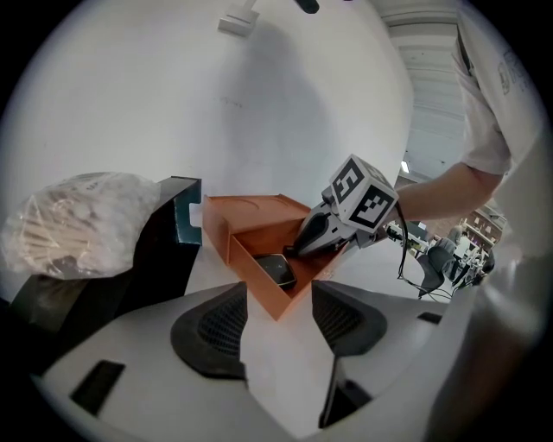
<question>Give me the range from the camera to the spot at pixel (352, 265). [inches]</question>
<answer>11.4 inches.</answer>
<question>How far away from the viewer does the spot at pixel (187, 218) sit in inches?</question>
<answer>7.8 inches.</answer>
<question>Report the depth value at the spot at pixel (388, 286). [inches]</question>
<answer>9.3 inches.</answer>
<question>Please tell me the depth of the spot at pixel (330, 123) as seen from the camera. [inches]</question>
<answer>17.4 inches.</answer>
<question>Who's farther from the camera here, the spot at pixel (288, 116) or the spot at pixel (253, 337)?</question>
<answer>The spot at pixel (288, 116).</answer>
<question>Estimate the distance between the camera and the spot at pixel (282, 107). [inches]</question>
<answer>13.0 inches.</answer>
<question>Estimate how far the spot at pixel (253, 337) lies from the spot at pixel (187, 218) in the physical scene. [inches]</question>
<answer>8.0 inches.</answer>
